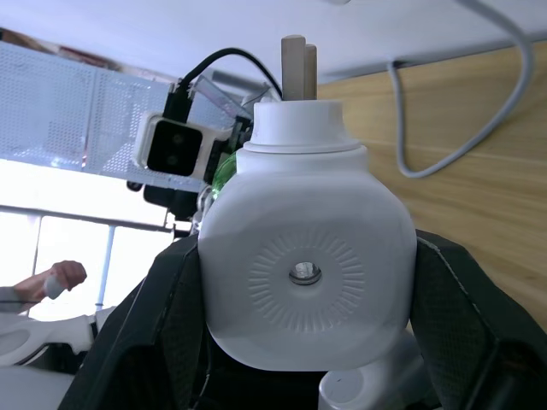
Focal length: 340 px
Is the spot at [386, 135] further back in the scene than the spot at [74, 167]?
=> no
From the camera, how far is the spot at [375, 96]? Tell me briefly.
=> In this image, the depth of the spot at [375, 96] is roughly 0.507m.
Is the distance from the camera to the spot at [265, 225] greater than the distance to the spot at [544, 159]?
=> no
